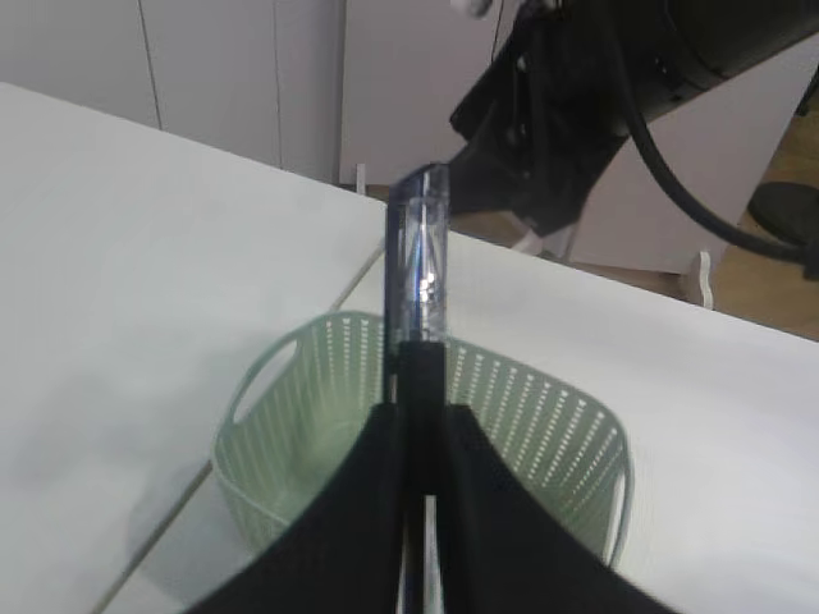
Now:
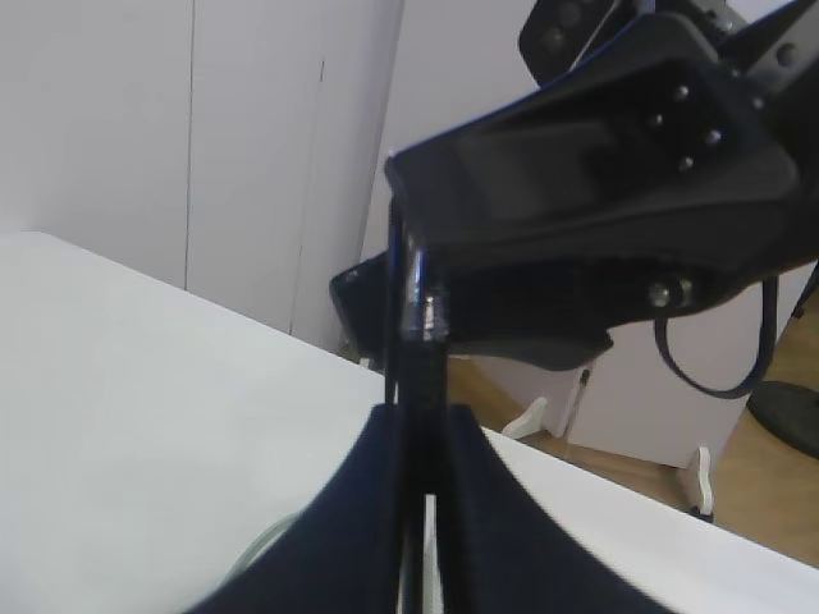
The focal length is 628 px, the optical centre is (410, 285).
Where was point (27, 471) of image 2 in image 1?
[25, 317]
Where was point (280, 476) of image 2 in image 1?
[283, 302]
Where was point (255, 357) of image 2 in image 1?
[242, 191]
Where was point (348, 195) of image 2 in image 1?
[323, 15]
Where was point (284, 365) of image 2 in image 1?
[274, 196]
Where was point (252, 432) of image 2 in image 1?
[249, 264]
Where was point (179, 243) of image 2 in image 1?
[146, 83]
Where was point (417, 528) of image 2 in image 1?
on the gripper
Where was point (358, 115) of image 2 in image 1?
out of view
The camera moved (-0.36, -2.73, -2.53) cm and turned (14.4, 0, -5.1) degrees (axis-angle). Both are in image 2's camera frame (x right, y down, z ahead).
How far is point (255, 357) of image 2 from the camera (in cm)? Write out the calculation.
Match in image 1: (242, 191)
Lens distortion: small
Without the rotation = (242, 191) rotated by (-14.4, 0, 5.1) degrees = (245, 335)
Shift in y = 335 - 357 = -22 px
Pixels from centre = 335 - 285 = 50 px
Depth = (focal length * move down - pixels from centre * move ahead) / shift = (628 * (-2.73) - 50 * (-2.53)) / (-22) = (-1714.44 - (-126.5)) / (-22) = -1587.94 / (-22) = 72.2 cm
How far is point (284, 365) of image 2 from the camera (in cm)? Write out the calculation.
Match in image 1: (274, 196)
Lens distortion: small
Without the rotation = (274, 196) rotated by (-14.4, 0, 5.1) degrees = (276, 343)
Shift in y = 343 - 365 = -22 px
Pixels from centre = 343 - 285 = 58 px
Depth = (focal length * move down - pixels from centre * move ahead) / shift = (628 * (-2.73) - 58 * (-2.53)) / (-22) = (-1714.44 - (-146.74)) / (-22) = -1567.7 / (-22) = 71.3 cm
